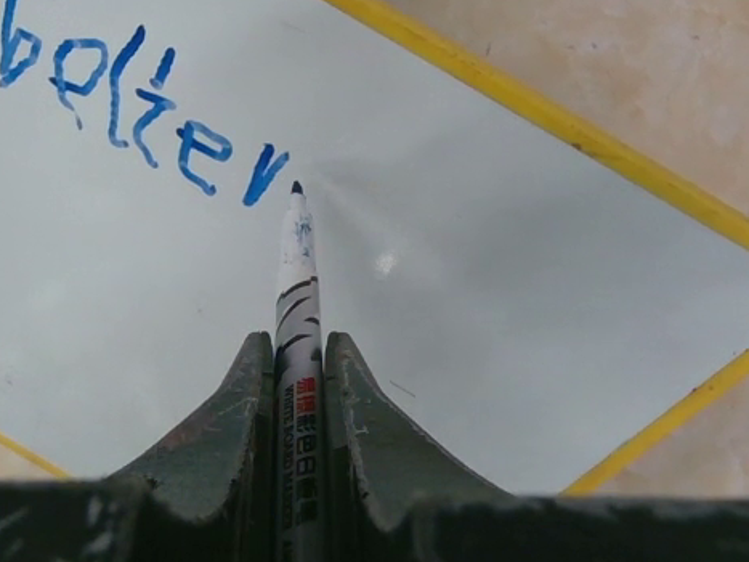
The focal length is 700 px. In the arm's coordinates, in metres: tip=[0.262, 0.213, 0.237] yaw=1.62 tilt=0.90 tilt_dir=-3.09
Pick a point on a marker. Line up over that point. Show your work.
Marker: pixel (308, 533)
Spot straight below the gripper: (314, 302)
Gap right in the picture ≈ 0.001 m
Gap up in the picture ≈ -0.021 m
Picture right, in the arm's axes = (cos(yaw), sin(yaw)) = (cos(1.62), sin(1.62)) = (-0.049, 0.999)
Picture up, in the arm's axes = (-sin(yaw), cos(yaw)) = (-0.999, -0.049)
Move = gap right * picture right + gap up * picture up = 0.001 * (-0.049, 0.999) + (-0.021) * (-0.999, -0.049) = (0.021, 0.002) m
Target = tip + move = (0.262, 0.213) + (0.021, 0.002) = (0.283, 0.215) m
Length of the move = sqrt(0.021^2 + 0.002^2) = 0.021 m
Already lined up (within 0.02 m)? 0.021 >= 0.02, so no
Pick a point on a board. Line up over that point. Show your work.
Board: pixel (44, 73)
Spot straight below the gripper: (314, 302)
Gap right in the picture ≈ -0.082 m
Gap up in the picture ≈ 0.076 m
Picture right, in the arm's axes = (cos(yaw), sin(yaw)) = (cos(1.62), sin(1.62)) = (-0.049, 0.999)
Picture up, in the arm's axes = (-sin(yaw), cos(yaw)) = (-0.999, -0.049)
Move = gap right * picture right + gap up * picture up = -0.082 * (-0.049, 0.999) + 0.076 * (-0.999, -0.049) = (-0.072, -0.086) m
Target = tip + move = (0.262, 0.213) + (-0.072, -0.086) = (0.190, 0.127) m
Length of the move = sqrt((-0.072)^2 + (-0.086)^2) = 0.112 m
Already lined up (within 0.02 m)? 0.112 >= 0.02, so no
